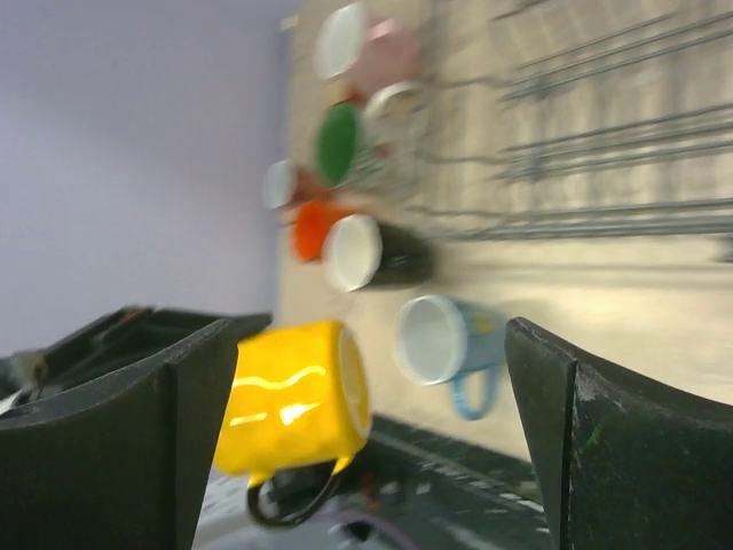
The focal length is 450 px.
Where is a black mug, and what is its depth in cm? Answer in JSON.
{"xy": [370, 252], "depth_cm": 47.6}
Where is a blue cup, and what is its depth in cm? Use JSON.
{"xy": [436, 344], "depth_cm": 46.8}
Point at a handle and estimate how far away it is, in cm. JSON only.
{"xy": [462, 406], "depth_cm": 40.8}
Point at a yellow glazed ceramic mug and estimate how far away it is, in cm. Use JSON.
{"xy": [299, 411], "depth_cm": 24.6}
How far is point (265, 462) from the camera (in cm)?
25.9
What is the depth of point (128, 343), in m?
0.264
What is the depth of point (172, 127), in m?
0.758
